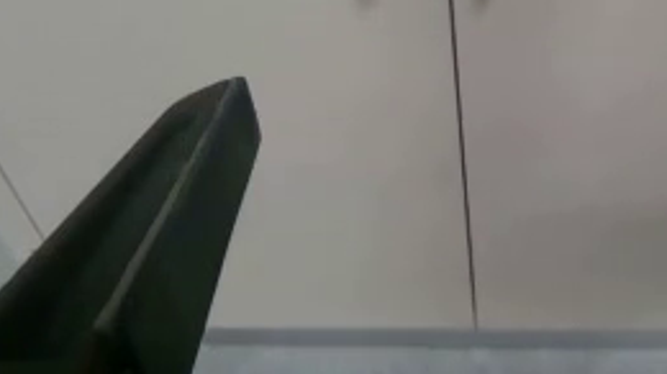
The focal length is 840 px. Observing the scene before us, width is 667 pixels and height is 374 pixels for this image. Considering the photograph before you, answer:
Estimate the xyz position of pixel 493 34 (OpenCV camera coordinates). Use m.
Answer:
(0.114, -0.109, 0.584)

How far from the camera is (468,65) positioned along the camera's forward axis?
24.00 inches

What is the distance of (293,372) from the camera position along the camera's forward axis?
0.980m

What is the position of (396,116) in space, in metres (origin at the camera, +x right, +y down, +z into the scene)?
(0.051, -0.056, 0.659)

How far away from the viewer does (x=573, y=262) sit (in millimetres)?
761

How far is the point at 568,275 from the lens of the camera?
0.776 m

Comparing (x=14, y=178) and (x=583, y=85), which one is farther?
(x=14, y=178)

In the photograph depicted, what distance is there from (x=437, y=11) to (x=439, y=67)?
5.1cm

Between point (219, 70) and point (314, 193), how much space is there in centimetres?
14.6

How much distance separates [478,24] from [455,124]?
0.329 feet

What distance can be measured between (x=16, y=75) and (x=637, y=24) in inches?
18.53

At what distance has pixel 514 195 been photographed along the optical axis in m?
0.705

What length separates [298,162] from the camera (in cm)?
71.6

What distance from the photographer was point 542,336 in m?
0.932

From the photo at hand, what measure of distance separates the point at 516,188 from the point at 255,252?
259 millimetres

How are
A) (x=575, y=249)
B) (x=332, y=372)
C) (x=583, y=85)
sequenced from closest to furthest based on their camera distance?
(x=583, y=85)
(x=575, y=249)
(x=332, y=372)

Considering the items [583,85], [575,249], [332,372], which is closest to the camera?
[583,85]

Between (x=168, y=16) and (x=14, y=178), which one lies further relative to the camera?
(x=14, y=178)

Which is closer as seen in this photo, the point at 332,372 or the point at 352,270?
the point at 352,270

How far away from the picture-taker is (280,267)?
2.713 ft

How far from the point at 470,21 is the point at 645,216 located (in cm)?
25.6

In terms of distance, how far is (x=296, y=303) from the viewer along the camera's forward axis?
2.855ft

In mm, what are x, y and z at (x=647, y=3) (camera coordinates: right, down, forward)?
(215, -127, 542)
